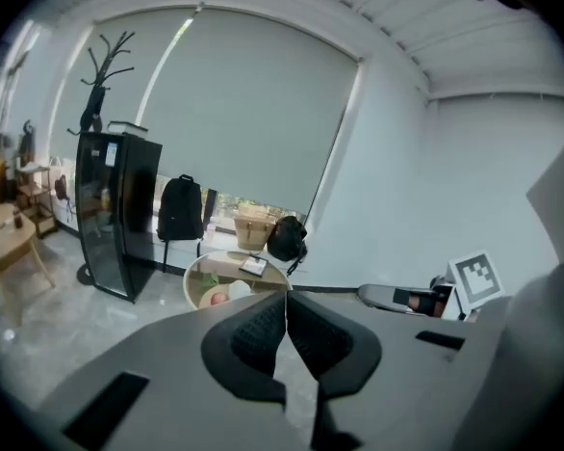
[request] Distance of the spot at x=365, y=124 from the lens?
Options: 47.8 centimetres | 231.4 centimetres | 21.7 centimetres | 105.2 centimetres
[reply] 105.2 centimetres
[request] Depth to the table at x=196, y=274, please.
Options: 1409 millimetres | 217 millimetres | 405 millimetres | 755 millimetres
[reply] 755 millimetres
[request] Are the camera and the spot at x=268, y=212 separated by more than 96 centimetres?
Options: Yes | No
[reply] Yes
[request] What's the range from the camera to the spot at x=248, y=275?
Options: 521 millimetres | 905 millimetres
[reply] 905 millimetres
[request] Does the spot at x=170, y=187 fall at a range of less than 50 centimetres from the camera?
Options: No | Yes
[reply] No
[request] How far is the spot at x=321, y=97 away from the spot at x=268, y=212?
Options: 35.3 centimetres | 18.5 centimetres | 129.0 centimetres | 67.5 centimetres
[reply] 129.0 centimetres
